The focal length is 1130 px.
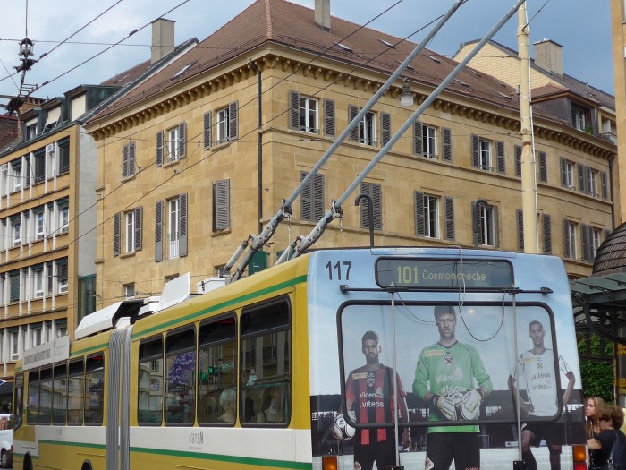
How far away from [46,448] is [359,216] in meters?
23.0

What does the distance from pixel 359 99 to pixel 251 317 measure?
32721 millimetres

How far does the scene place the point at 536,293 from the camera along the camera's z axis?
9254 millimetres

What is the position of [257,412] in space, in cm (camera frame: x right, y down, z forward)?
(-47, 148, 941)

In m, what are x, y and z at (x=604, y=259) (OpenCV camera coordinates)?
(4.74, 0.39, 18.30)

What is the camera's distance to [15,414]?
71.4ft

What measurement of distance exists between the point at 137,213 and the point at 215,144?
6.15m

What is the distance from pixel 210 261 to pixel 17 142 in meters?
23.6

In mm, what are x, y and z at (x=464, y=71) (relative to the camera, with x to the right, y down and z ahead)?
(6692, -7218, 50112)

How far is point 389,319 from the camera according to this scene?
8774 mm

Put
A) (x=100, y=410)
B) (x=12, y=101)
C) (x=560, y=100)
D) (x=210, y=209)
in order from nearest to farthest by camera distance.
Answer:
(x=100, y=410), (x=12, y=101), (x=210, y=209), (x=560, y=100)

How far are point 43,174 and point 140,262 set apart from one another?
12503 mm

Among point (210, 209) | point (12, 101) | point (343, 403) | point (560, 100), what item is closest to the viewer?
point (343, 403)

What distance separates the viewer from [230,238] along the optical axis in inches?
1559

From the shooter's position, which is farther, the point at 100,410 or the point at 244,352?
the point at 100,410

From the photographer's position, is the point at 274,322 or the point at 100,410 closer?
the point at 274,322

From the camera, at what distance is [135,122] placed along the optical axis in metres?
46.6

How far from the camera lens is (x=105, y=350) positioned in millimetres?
15299

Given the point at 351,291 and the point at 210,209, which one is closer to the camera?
the point at 351,291

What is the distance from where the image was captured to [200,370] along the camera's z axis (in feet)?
36.6

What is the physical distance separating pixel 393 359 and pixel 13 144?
54.1 m

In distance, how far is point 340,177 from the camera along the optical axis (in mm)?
40781

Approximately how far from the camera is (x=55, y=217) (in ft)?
176
